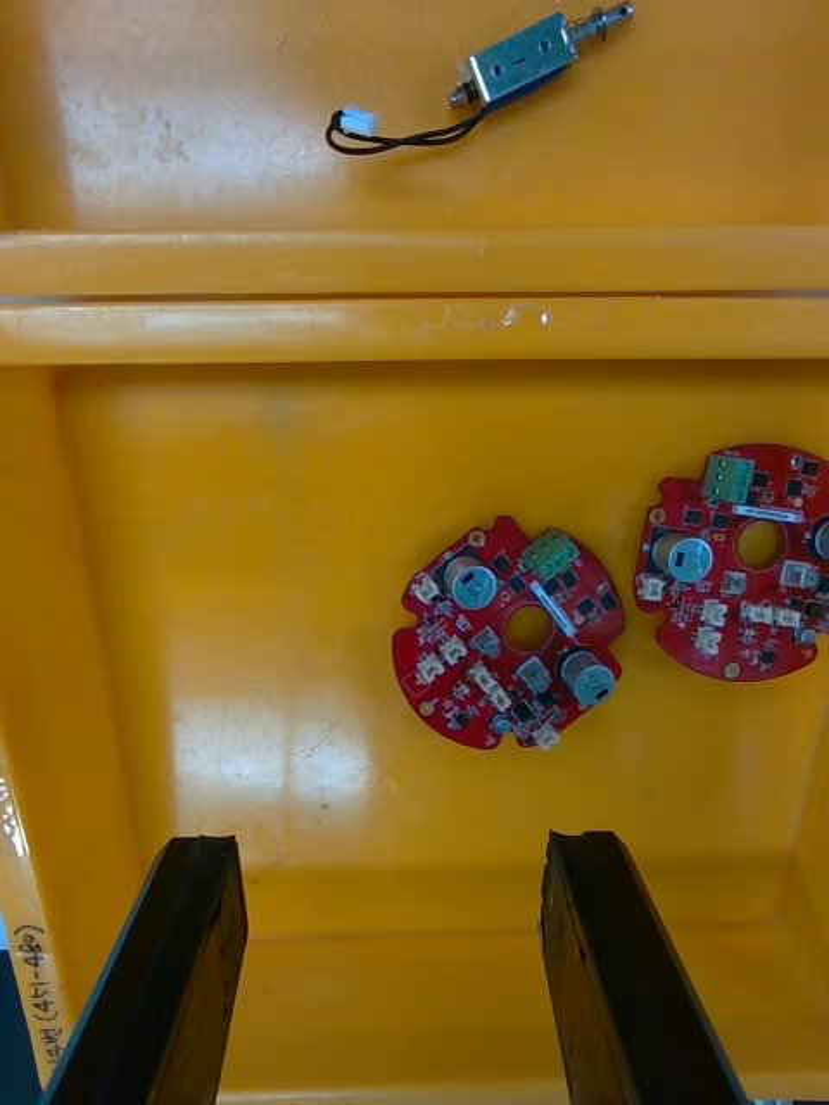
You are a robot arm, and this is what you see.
true width of the circuit board seen at <458, 665>:
9 cm
